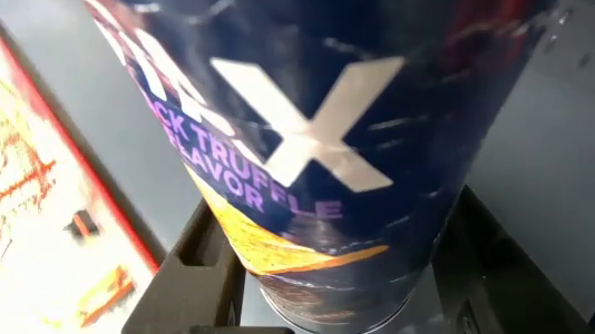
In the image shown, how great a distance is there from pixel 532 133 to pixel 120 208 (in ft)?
0.910

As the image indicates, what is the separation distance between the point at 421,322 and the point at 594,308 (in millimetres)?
89

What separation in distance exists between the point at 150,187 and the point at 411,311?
17.3 centimetres

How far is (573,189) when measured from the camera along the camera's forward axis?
0.215 metres

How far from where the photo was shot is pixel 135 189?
240 millimetres

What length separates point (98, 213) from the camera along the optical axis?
0.807ft

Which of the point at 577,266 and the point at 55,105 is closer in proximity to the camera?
the point at 577,266

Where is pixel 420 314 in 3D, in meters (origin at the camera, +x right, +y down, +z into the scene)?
(0.065, 0.077, 0.188)

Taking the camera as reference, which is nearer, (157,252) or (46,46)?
(157,252)

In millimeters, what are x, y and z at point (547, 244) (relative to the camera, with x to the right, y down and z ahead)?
(142, 44, 201)

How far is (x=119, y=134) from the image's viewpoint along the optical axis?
0.842 ft

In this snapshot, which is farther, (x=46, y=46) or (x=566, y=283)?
(x=46, y=46)

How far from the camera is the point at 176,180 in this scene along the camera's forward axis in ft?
0.769

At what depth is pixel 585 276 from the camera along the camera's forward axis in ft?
0.618

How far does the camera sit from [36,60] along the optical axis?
32.4 cm

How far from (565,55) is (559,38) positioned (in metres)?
0.012

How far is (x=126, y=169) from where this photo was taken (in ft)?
0.804

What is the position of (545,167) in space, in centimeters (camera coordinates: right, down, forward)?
(15.8, 0.0, 22.5)

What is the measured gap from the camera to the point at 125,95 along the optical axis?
0.901 feet

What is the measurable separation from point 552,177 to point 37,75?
40.3cm

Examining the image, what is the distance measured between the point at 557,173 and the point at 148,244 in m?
0.259
